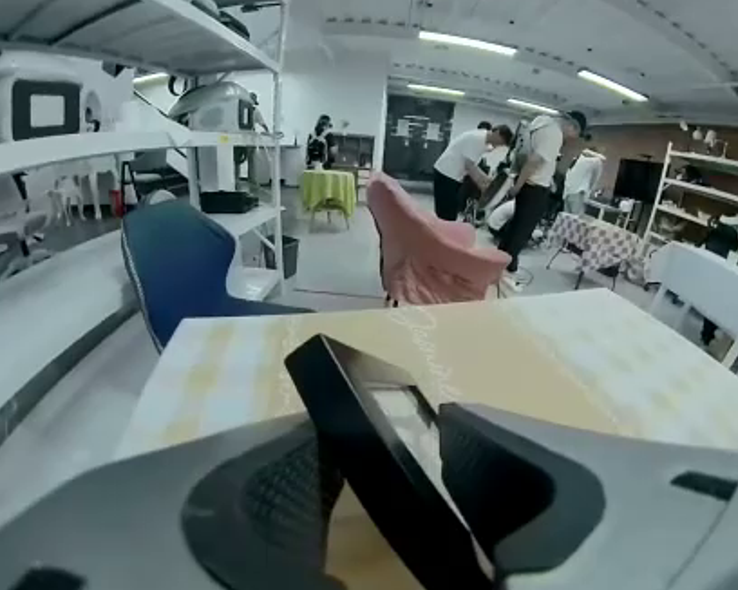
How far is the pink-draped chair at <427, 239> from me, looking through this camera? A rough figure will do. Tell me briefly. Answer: It's about 113 centimeters away.
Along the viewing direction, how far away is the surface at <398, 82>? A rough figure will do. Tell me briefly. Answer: Roughly 435 centimeters.
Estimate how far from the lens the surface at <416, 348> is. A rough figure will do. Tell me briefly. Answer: Maybe 33 centimeters.
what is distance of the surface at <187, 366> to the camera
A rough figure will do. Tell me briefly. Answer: That's 28 centimeters.
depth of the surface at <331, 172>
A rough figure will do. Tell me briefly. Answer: It's about 289 centimeters away.
